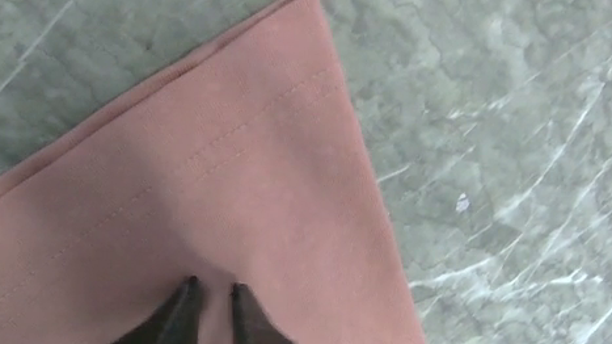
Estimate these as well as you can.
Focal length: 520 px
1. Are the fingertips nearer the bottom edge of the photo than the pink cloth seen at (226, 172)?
yes
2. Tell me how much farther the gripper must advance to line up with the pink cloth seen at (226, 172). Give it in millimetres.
about 19 millimeters
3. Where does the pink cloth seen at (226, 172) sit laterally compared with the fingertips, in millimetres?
right: 3 millimeters
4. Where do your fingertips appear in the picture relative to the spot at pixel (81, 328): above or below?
above
